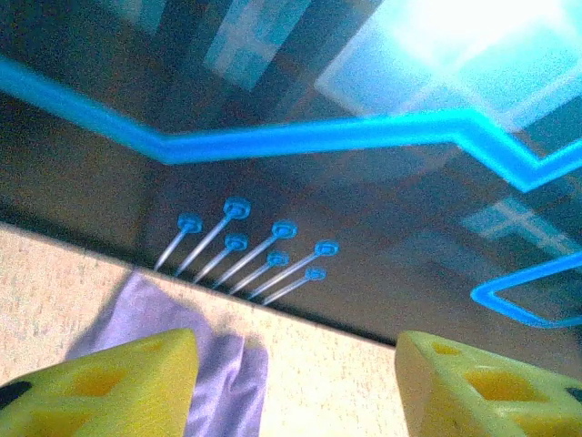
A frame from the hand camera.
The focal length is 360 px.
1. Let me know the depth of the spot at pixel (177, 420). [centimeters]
8.1 cm
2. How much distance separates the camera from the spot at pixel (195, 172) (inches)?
8.0 in
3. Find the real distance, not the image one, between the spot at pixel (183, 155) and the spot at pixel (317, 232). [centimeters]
10.2 cm
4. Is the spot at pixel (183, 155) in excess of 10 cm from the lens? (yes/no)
Yes
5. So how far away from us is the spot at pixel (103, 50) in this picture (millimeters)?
145 mm
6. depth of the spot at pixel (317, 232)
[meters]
0.242 m
